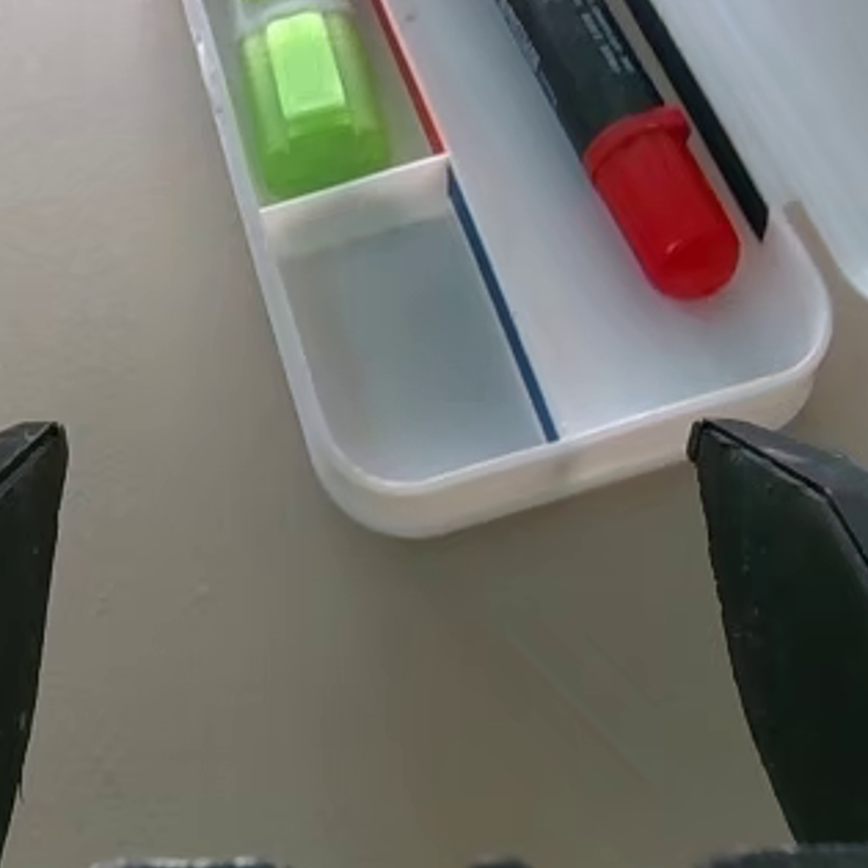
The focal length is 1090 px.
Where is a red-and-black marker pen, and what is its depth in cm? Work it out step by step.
Location: (626, 136)
Edges: (540, 78), (620, 36)
Size in pixels = sqrt((620 - 540)**2 + (78 - 36)**2) = 90 px
Physical size ~ 1.6 cm
Depth = focal length * physical size / size in pixels = 1090 * 1.6 / 90 = 19.4 cm
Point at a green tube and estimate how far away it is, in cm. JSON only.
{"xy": [307, 103], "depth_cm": 20.5}
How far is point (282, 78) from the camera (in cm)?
21.0
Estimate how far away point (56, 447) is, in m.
0.12
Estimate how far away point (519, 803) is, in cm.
15.9
